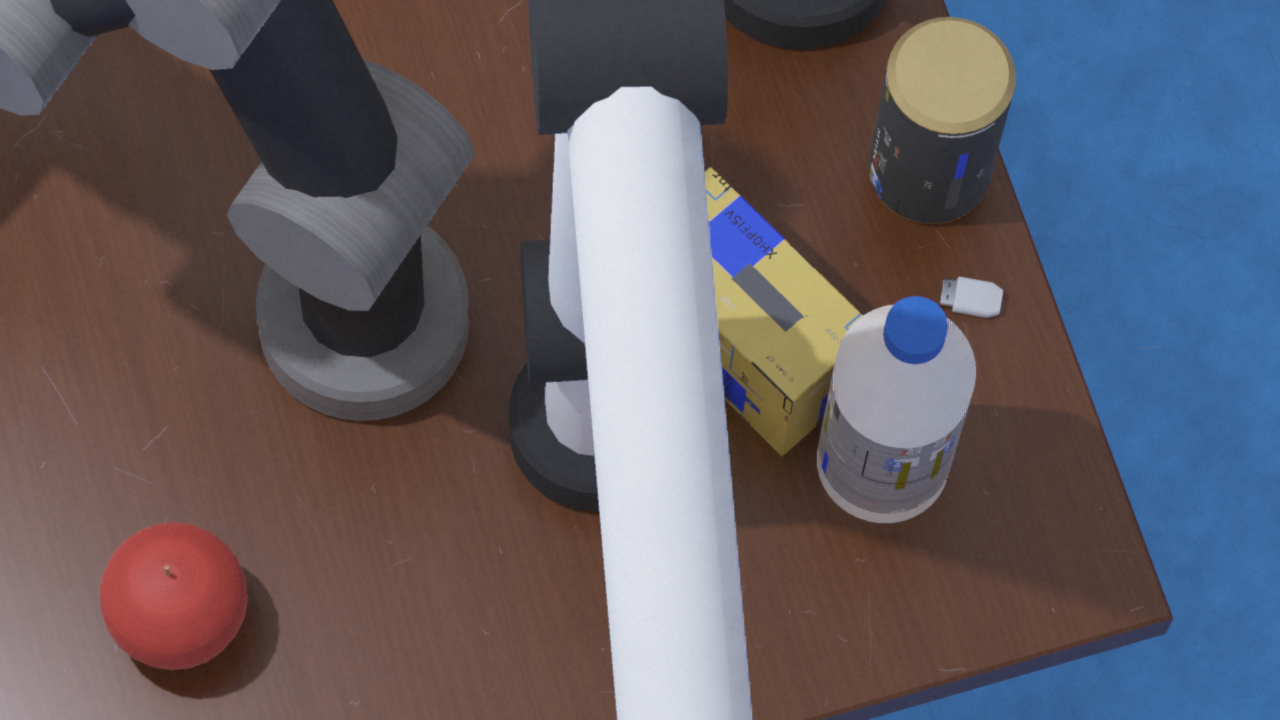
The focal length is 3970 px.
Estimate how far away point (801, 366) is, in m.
2.007
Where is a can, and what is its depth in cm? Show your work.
Location: (940, 119)
Edges: (879, 104), (1001, 136)
Size in pixels = sqrt((1001 - 879)^2 + (136 - 104)^2) = 126 px
Physical size ≈ 6.5 cm
Depth = focal length * physical size / size in pixels = 3970 * 6.5 / 126 = 204.8 cm
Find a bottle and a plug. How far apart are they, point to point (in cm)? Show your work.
Bottle: at (895, 411), depth ≈ 193.2 cm
Plug: at (971, 297), depth ≈ 210.1 cm
Offset in the image plane ≈ 7.7 cm
Depth offset = 210.1 - 193.2 = 16.9 cm
Total distance = sqrt(offset in the image plane^2 + depth offset^2) = sqrt(7.7^2 + 16.9^2) = 18.6 cm
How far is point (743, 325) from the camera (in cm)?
201.4
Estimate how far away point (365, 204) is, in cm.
188.2
